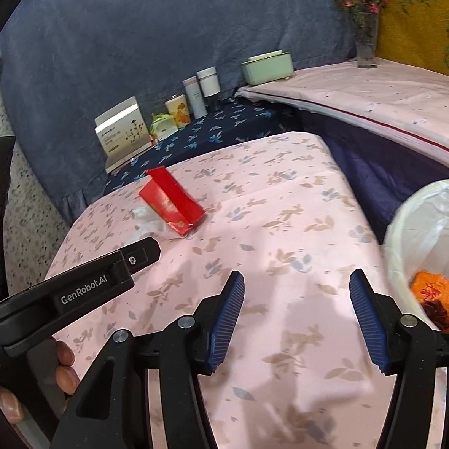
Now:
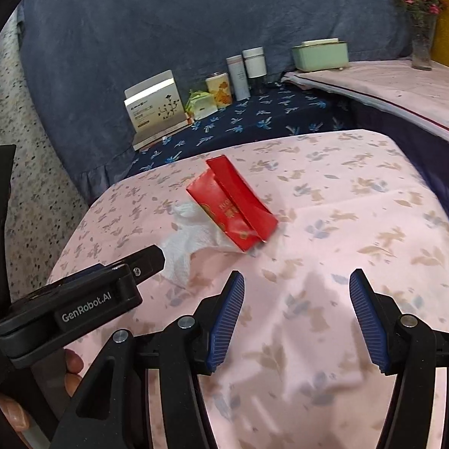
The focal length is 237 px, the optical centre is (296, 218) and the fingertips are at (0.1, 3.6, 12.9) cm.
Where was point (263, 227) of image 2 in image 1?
[193, 217]
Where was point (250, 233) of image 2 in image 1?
[185, 223]
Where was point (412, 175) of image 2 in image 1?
[323, 163]
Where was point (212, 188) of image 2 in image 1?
[156, 192]
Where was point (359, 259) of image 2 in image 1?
[262, 232]
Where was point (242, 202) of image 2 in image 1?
[176, 199]
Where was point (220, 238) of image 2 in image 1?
[166, 229]
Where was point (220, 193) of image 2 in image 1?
[161, 195]
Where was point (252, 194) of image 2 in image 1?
[184, 193]
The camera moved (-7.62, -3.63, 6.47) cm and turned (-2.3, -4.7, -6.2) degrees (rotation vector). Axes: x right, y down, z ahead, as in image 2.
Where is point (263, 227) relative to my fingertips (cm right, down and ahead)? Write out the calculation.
Same point in image 1: (193, 217)
Lens distortion: too large to triangulate
Depth: about 23.4 cm
Right of the camera = (x - centre x) * depth / focal length = (263 - 296) * 23.4 / 237 = -3.3 cm
Down from the camera = (y - centre y) * depth / focal length = (227 - 218) * 23.4 / 237 = 0.9 cm
From the fingertips = (right, down, depth) - fingertips = (-3.3, 0.9, 23.4) - (0.1, 3.6, 12.9) = (-3.4, -2.7, 10.5) cm
Would the fingertips close on that exact spot? no
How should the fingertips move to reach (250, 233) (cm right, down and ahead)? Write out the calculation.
Same point in image 1: (185, 223)
Lens distortion: too large to triangulate
Depth: about 23.6 cm
Right of the camera: about -4.7 cm
Down from the camera: about 1.6 cm
From the fingertips = (right, down, depth) - fingertips = (-4.7, 1.6, 23.6) - (0.1, 3.6, 12.9) = (-4.8, -2.0, 10.7) cm
Would the fingertips close on that exact spot? no
